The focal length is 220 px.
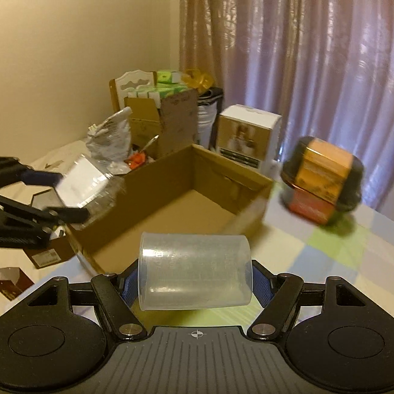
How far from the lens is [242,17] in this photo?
1.205 metres

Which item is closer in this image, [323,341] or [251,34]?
[323,341]

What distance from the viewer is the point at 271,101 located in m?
1.381

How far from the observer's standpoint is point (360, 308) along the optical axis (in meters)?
0.055

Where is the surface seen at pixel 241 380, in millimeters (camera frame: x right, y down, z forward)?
(10, 40, 37)

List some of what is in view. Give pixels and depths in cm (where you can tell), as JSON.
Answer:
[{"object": "pastel checked cloth", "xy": [349, 251], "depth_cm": 43.2}, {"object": "open cardboard box", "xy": [197, 194], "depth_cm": 57.9}, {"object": "clear plastic measuring cup", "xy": [196, 270]}]

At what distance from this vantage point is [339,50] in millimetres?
943

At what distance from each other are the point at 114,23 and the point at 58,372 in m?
1.875

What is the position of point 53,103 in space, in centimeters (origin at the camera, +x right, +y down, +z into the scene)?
(-98.0, -65.3, 123.2)

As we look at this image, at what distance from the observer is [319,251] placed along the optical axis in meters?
0.437

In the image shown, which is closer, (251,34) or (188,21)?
(251,34)

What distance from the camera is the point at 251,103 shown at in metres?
1.516

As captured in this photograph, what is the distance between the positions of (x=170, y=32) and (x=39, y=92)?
1224 millimetres

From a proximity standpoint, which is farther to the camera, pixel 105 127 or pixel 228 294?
pixel 105 127

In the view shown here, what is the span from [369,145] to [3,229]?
5.343 ft

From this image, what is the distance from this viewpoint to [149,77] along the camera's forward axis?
142.3 centimetres

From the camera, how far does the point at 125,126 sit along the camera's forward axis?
1.120 metres
